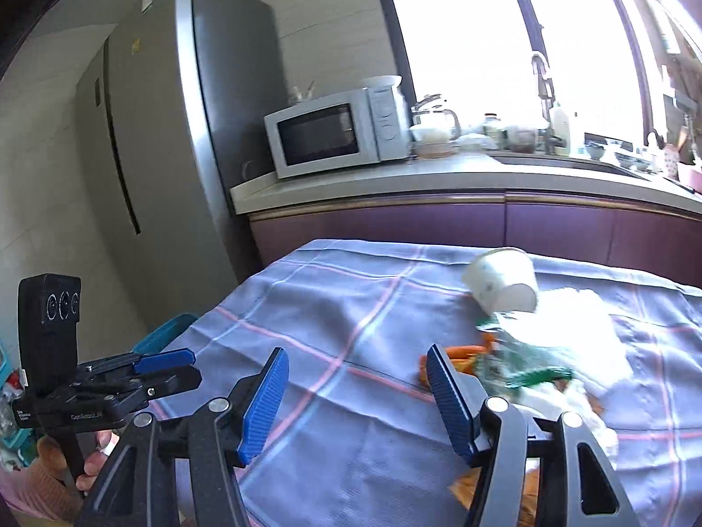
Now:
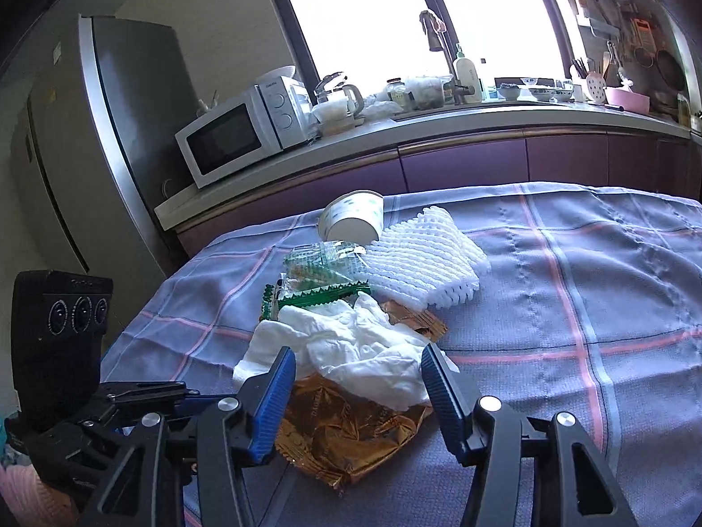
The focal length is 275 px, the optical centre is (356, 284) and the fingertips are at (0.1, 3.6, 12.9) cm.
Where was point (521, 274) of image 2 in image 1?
[638, 365]
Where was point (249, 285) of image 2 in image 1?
[382, 318]
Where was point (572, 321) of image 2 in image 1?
[667, 410]
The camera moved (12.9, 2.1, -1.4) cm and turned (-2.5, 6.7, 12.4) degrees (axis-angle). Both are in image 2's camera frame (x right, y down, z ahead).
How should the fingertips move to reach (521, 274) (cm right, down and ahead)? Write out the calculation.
Match in image 1: (638, 365)
Lens distortion: too large to triangulate
Estimated depth ≈ 19.4 cm
Right of the camera ≈ 13.4 cm
Down from the camera ≈ -0.9 cm
Offset = (right, down, depth) - fingertips = (13.4, -0.9, 19.4) - (0.1, 3.6, 12.9) = (13.3, -4.5, 6.5) cm
Would the fingertips close on that exact spot? no
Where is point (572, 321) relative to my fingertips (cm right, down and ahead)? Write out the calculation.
Match in image 1: (667, 410)
Lens distortion: too large to triangulate
Estimated depth ≈ 14.3 cm
Right of the camera ≈ 14.7 cm
Down from the camera ≈ 2.5 cm
Offset = (right, down, depth) - fingertips = (14.7, 2.5, 14.3) - (0.1, 3.6, 12.9) = (14.6, -1.1, 1.4) cm
Would the fingertips close on that exact spot? no
